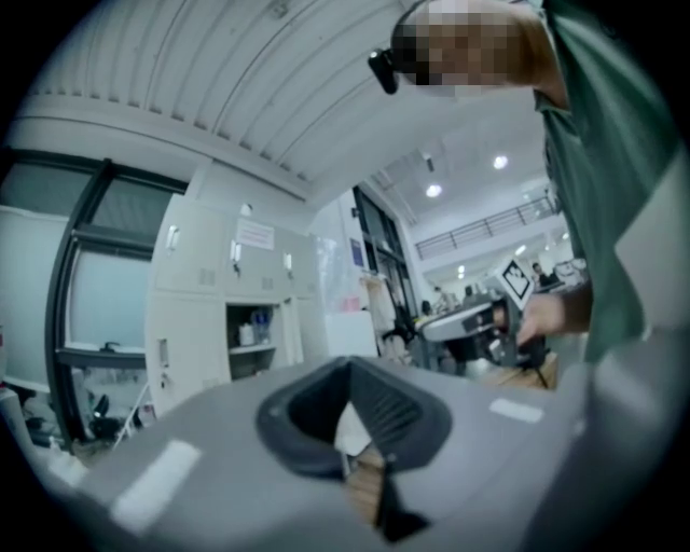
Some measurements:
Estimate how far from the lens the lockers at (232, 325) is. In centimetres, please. 83 centimetres
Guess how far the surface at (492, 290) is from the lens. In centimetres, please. 20 centimetres
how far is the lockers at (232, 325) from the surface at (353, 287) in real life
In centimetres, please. 115 centimetres
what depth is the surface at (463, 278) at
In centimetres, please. 517 centimetres
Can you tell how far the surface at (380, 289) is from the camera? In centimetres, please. 201 centimetres
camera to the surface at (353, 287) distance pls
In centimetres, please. 168 centimetres
